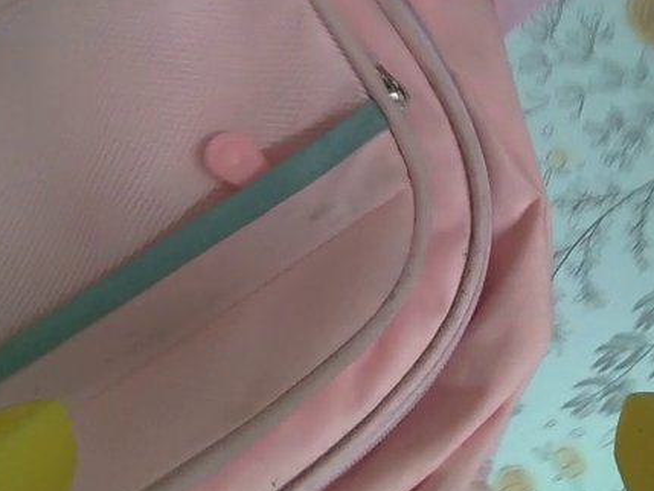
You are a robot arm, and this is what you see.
the depth at the spot at (x=650, y=116)? Report lengths in centimetres.
Answer: ~27.6 centimeters
Next, the distance between the spot at (x=392, y=192) and the spot at (x=287, y=6). Report lengths in centimetres.
Answer: ~6.5 centimeters
What's the distance from my viewpoint to the spot at (x=322, y=359)? Report lengths in centimetres.
Answer: ~16.8 centimeters
what depth is the spot at (x=639, y=188) at
Report lengths in centimetres.
Answer: ~27.2 centimeters
Along the viewing direction, how far away is the spot at (x=337, y=11)? Report lengths in centimetres.
Answer: ~17.6 centimeters
Please tell me the depth of the spot at (x=287, y=6) as seen from the camera. Report lengths in centimetres.
Answer: ~17.5 centimeters
how far apart the spot at (x=337, y=11) and the spot at (x=650, y=116)
Report lengths in centimetres.
Answer: ~18.2 centimeters
How far back from the lens is the spot at (x=288, y=261)? Report lengths in centimetres.
Answer: ~16.8 centimeters
